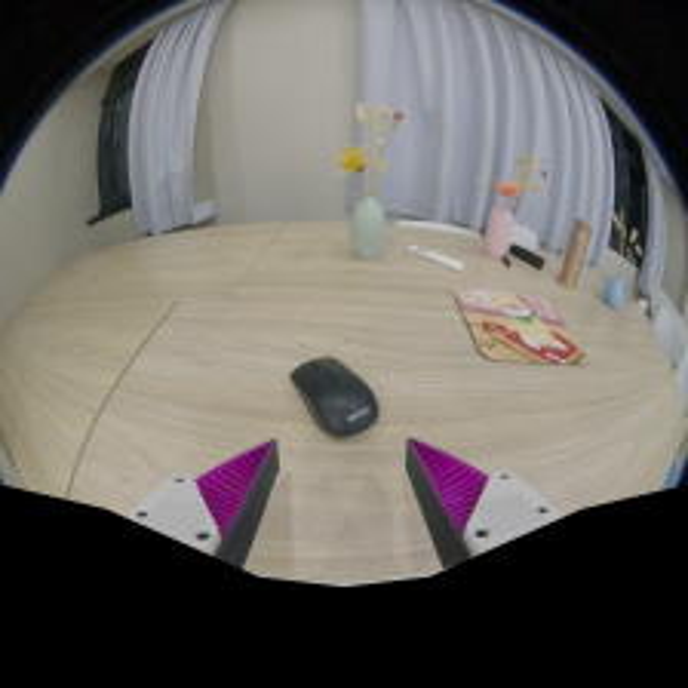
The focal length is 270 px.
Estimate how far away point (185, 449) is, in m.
0.217
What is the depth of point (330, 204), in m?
1.130
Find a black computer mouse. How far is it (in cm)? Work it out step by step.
Pixel: (333, 394)
Opposite edges: (308, 410), (362, 380)
Size in the image = sqrt((362 - 308)^2 + (410 - 380)^2) = 62 px
Actual size ≈ 5.8 cm
Distance from the camera = focal length * actual size / size in the image = 270 * 5.8 / 62 = 25.3 cm
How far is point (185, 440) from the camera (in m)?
0.225
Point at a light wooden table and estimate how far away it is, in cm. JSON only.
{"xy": [155, 354], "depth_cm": 31.6}
